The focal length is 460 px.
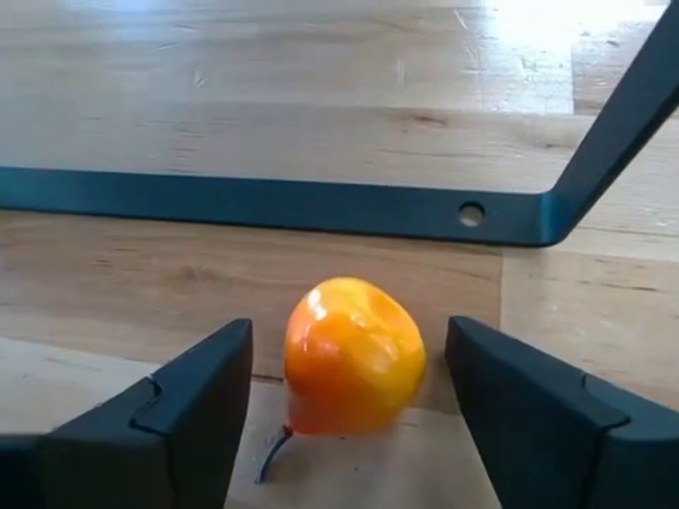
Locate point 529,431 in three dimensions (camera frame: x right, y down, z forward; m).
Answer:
(0.031, 0.029, 0.075)

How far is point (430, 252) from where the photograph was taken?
12.4 cm

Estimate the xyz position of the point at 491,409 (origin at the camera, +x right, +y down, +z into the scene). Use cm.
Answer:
(2.8, 2.9, 8.7)

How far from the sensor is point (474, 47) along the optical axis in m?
0.15

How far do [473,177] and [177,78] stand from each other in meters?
0.11

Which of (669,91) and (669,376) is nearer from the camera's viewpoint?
(669,91)

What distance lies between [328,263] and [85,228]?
7.9cm

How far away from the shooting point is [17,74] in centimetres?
17.3

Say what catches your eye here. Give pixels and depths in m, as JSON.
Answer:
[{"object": "small orange fruit", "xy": [354, 355], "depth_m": 0.092}]

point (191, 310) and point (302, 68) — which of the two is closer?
point (191, 310)

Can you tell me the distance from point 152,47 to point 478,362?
16.0cm

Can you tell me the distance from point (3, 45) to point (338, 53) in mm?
142

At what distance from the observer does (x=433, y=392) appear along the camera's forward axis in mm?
110

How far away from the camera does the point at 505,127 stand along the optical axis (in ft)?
0.45

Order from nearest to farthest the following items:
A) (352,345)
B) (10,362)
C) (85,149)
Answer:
(352,345) → (10,362) → (85,149)

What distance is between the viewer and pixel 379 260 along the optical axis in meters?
0.12

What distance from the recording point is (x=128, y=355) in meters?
0.12

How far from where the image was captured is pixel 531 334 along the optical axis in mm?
113
